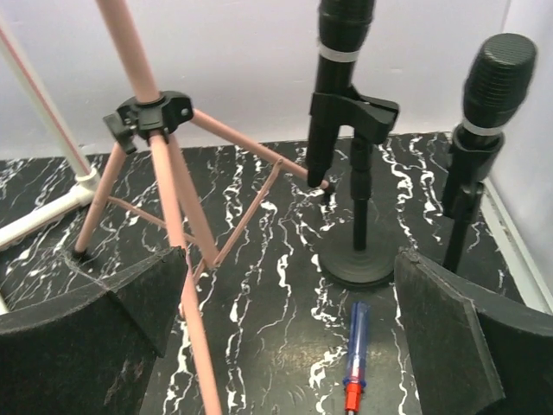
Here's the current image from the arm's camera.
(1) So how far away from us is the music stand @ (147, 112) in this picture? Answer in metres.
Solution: It's 0.311 m away.
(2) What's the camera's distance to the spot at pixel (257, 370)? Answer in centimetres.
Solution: The camera is 40.5 cm from the spot at pixel (257, 370).
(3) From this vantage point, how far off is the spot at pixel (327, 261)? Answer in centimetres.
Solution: Approximately 47.9 cm.
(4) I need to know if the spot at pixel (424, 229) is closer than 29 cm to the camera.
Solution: No.
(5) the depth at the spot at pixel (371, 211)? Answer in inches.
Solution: The spot at pixel (371, 211) sits about 21.9 in away.
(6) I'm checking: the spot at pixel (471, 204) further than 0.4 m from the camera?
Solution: No.
